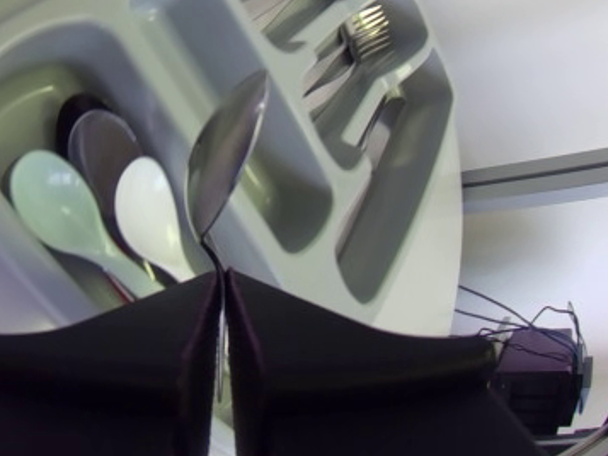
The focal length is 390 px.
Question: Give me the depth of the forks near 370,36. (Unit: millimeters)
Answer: I'd estimate 299 mm.

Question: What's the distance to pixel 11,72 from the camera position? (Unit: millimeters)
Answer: 89 mm.

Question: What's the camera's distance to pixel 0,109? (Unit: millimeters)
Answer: It's roughly 97 mm from the lens.

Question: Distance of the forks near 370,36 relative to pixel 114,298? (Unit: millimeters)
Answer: About 286 mm apart.

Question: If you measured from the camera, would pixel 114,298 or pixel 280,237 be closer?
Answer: It's pixel 114,298.

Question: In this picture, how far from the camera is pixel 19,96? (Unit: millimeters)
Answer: 102 mm from the camera.

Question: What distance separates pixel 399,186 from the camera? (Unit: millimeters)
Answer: Its depth is about 276 mm.

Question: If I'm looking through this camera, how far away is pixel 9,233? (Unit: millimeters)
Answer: Close to 81 mm.

